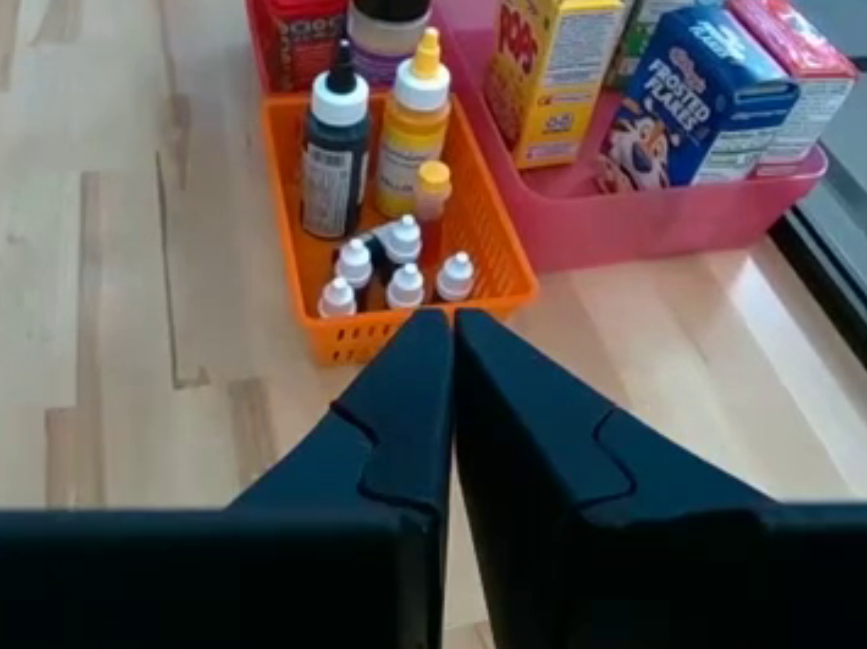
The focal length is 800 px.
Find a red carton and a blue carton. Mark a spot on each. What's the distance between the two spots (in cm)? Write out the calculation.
Red carton: at (821, 69), depth ≈ 39.4 cm
Blue carton: at (707, 93), depth ≈ 39.4 cm
Offset in the image plane ≈ 5.9 cm
Depth offset = 39.4 − 39.4 = 0.0 cm
Total distance = √(offset in the image plane² + depth offset²) = √(5.9² + 0.0²) = 5.9 cm
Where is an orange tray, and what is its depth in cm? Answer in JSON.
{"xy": [475, 228], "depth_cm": 41.1}
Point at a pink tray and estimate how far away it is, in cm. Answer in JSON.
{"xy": [582, 228], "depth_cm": 42.1}
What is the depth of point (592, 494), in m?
0.061
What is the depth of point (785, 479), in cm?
37.9
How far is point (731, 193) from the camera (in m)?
0.425
